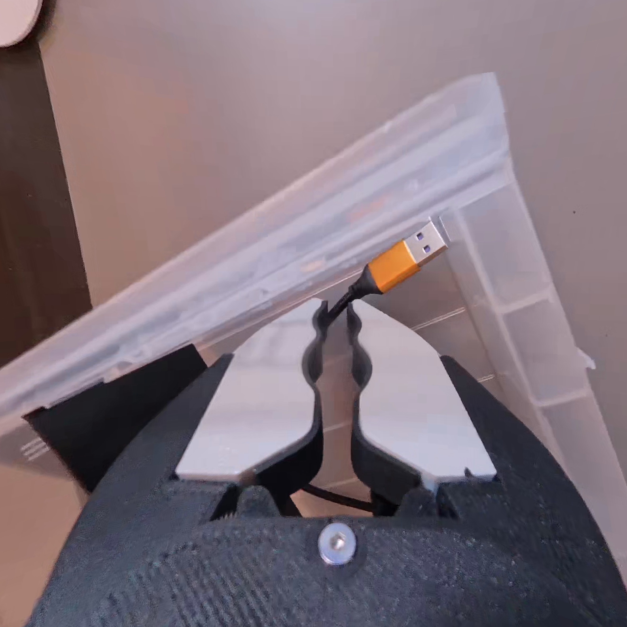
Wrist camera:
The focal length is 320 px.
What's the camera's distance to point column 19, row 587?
31.7 cm.
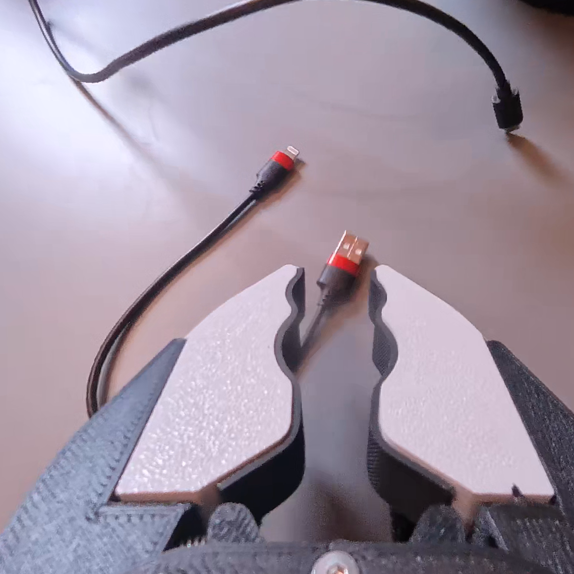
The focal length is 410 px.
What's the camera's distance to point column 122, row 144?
21.5 cm.
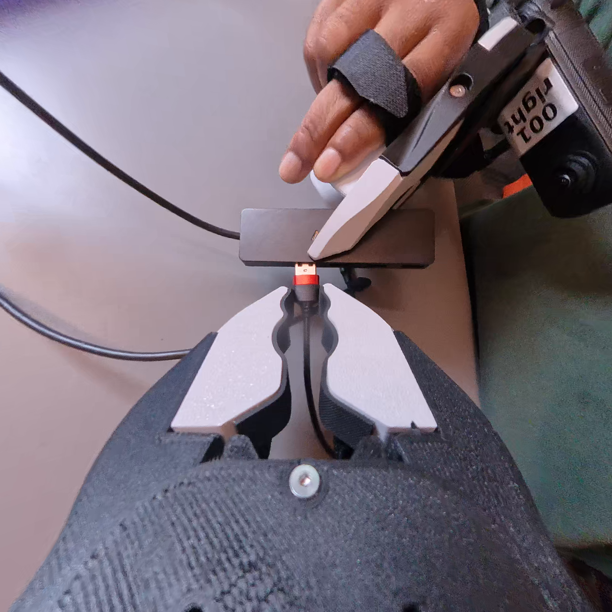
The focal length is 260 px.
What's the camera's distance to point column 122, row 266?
15.1 cm.
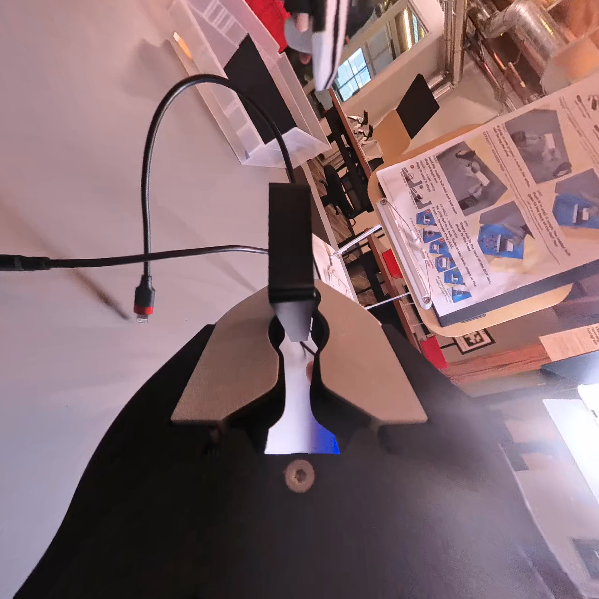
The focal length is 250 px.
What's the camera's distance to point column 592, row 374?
44.6 cm.
